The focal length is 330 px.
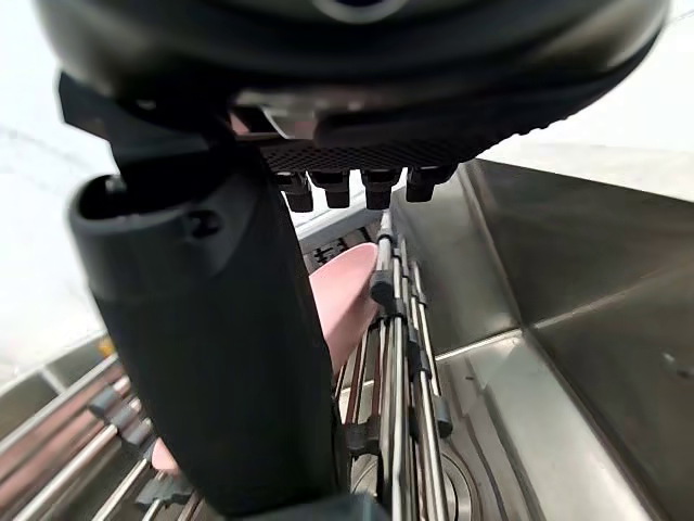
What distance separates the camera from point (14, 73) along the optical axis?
0.48m

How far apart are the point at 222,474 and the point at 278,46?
0.225 ft

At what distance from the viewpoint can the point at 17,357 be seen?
0.67 metres

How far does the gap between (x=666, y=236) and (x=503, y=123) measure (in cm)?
15.8

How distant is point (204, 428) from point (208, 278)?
0.086 feet

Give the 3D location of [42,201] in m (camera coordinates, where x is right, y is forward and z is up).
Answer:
(-0.515, 0.545, 0.107)

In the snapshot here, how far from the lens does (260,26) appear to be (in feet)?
0.13

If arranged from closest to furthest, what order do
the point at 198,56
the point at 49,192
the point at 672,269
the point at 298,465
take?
the point at 198,56
the point at 298,465
the point at 672,269
the point at 49,192

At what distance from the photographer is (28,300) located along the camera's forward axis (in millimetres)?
617

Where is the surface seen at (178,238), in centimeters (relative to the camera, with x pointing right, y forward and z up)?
(-2.4, 4.5, 0.4)

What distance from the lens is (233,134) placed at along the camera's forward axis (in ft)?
0.18

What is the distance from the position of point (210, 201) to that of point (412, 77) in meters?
0.03

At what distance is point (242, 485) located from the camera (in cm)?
6.1

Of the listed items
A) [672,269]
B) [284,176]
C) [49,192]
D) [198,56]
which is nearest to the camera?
[198,56]

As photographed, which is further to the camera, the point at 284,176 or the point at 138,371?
the point at 284,176

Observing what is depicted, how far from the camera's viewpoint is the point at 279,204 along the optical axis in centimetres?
6.2

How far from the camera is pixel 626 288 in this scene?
195 millimetres

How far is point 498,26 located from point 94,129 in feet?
0.19

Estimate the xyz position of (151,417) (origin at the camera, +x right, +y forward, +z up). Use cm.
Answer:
(-3.3, 5.4, -2.5)

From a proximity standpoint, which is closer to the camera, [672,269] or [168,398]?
[168,398]

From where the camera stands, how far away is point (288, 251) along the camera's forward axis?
6.1 cm

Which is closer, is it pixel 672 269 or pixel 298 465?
pixel 298 465
